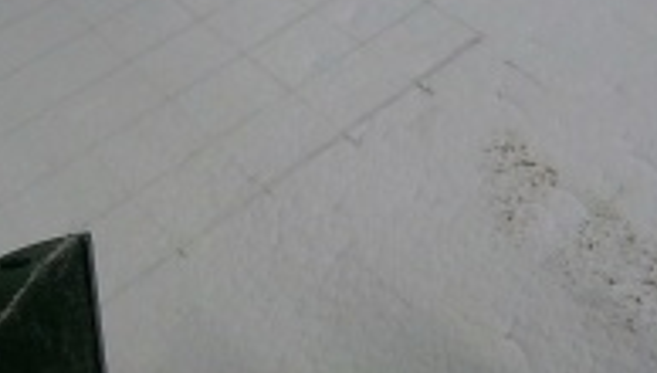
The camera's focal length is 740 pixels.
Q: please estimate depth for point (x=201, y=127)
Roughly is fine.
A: ~179 mm
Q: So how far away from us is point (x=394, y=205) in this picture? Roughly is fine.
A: ~160 mm
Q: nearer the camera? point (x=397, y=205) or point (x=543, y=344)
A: point (x=543, y=344)
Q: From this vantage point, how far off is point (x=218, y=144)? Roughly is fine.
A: ~175 mm
